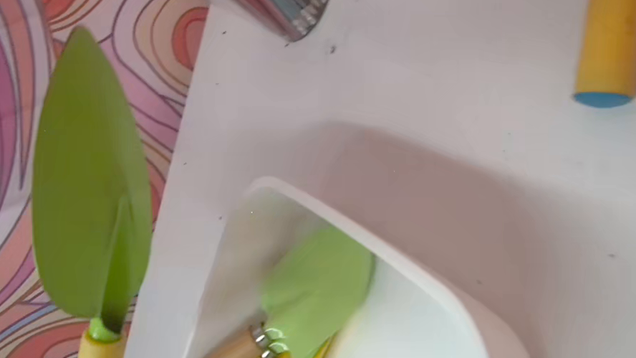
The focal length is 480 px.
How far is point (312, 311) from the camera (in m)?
0.358
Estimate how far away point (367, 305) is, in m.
0.344
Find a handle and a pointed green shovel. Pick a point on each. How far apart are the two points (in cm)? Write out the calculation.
Handle: at (612, 41), depth ≈ 23.0 cm
Pointed green shovel: at (92, 189), depth ≈ 19.1 cm
Gap in the image plane ≈ 24.2 cm
Depth gap = 23.0 − 19.1 = 3.9 cm
Distance = √(gap in the image plane² + depth gap²) = √(24.2² + 3.9²) = 24.5 cm
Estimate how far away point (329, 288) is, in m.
0.353
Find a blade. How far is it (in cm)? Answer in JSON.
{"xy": [316, 287], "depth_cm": 36.1}
